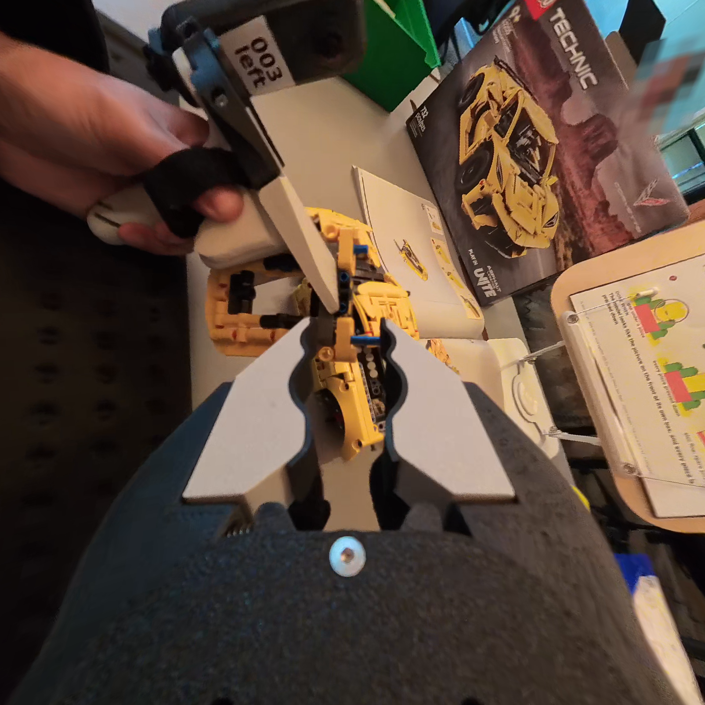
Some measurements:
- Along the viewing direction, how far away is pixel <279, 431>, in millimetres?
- 77 mm
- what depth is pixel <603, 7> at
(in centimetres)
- 300.4 cm
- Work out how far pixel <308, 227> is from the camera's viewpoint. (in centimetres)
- 14.0 cm
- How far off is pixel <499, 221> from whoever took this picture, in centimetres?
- 48.7 cm
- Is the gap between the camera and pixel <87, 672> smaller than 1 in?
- no
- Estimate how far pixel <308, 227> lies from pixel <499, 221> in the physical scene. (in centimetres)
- 46.3 cm
